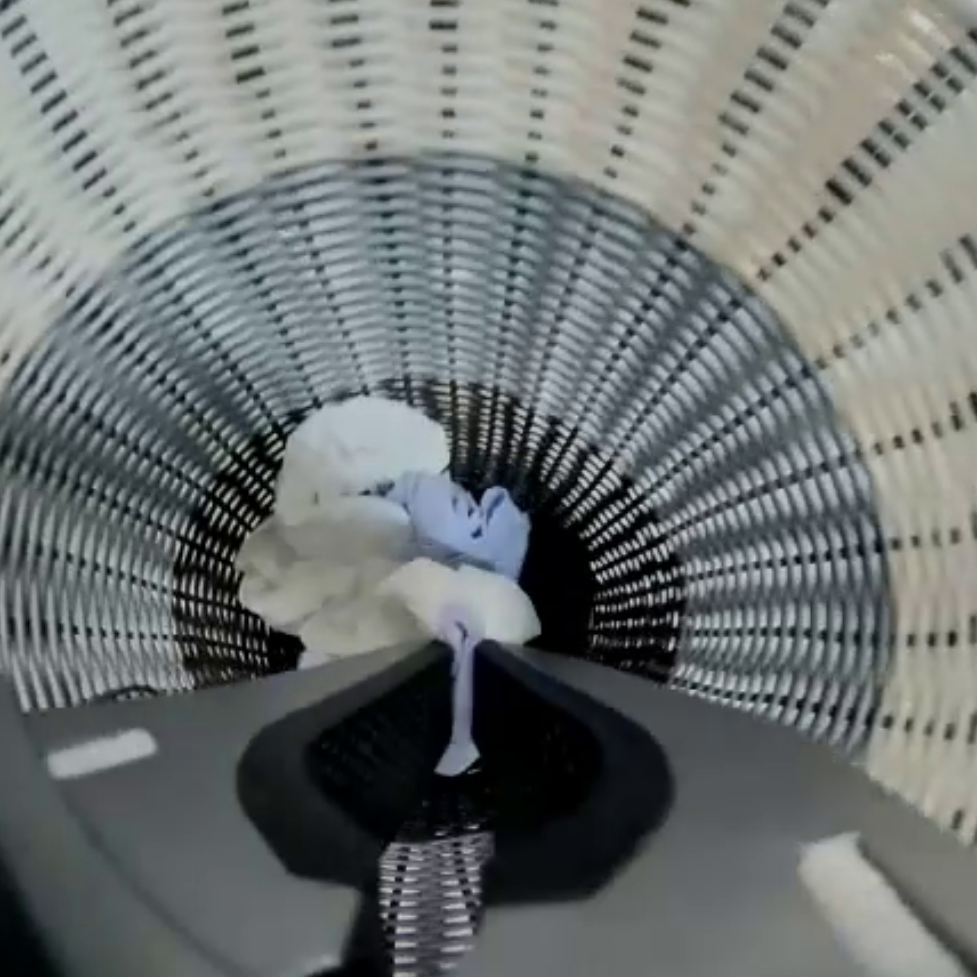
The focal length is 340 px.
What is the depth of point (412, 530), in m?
0.246
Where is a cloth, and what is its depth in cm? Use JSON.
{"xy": [459, 530], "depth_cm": 23.8}
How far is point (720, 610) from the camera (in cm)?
17.0
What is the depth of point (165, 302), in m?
0.131
